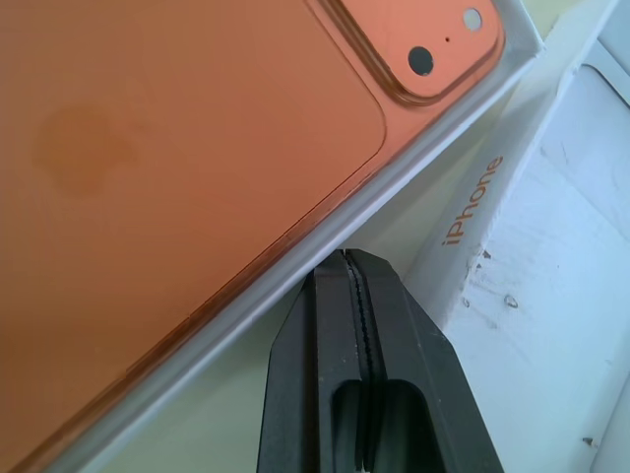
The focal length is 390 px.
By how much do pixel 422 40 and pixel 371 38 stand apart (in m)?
0.01

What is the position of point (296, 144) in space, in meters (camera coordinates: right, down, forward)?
(-0.003, -0.020, 0.085)

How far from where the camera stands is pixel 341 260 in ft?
0.26

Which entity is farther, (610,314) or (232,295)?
(610,314)

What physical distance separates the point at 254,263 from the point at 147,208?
0.02 meters

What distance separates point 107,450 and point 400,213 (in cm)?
8.4

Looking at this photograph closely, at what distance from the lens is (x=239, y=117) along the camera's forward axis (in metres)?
0.08

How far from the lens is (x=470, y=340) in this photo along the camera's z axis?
3.98 inches

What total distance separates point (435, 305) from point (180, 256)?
0.06m

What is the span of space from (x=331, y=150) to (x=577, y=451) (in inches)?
4.40

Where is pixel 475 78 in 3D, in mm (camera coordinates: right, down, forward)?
(40, -38, 93)

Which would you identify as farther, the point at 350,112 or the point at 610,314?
the point at 610,314

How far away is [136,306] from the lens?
73 millimetres

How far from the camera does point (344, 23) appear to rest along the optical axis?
8.4 cm

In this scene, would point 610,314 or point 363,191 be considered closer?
point 363,191

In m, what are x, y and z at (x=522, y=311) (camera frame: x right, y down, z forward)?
(0.059, 0.021, 0.107)

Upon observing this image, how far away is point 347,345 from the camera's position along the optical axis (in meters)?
0.06

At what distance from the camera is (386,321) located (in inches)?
2.59

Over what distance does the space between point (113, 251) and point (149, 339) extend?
0.059ft

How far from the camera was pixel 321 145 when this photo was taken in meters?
0.09

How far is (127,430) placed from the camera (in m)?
0.07
